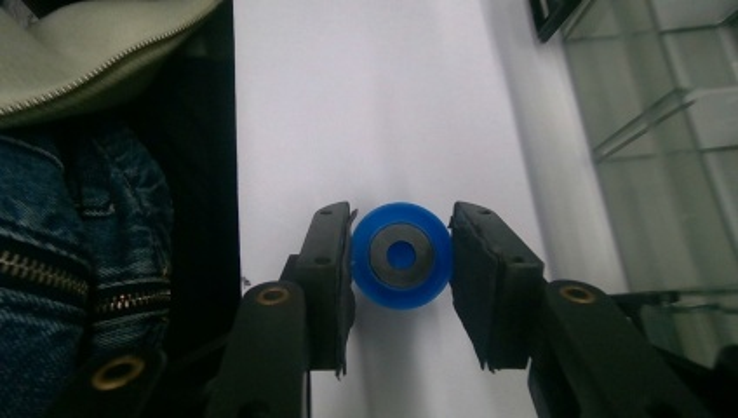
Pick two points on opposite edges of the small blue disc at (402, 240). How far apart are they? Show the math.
Physical span ≈ 2.5 cm
Edge pixels: (402, 202), (402, 309)
Span in the image = 309 - 202 = 107 px
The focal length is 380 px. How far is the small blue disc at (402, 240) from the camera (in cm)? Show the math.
Distance = focal length · physical span / span in the image = 380 · 2.5 / 107 = 8.9 cm
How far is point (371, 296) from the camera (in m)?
0.089
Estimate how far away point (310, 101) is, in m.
0.135
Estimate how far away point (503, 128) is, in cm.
13.4
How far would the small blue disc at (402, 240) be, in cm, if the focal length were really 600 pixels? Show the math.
Distance = focal length · physical span / span in the image = 600 · 2.5 / 107 = 14.0 cm
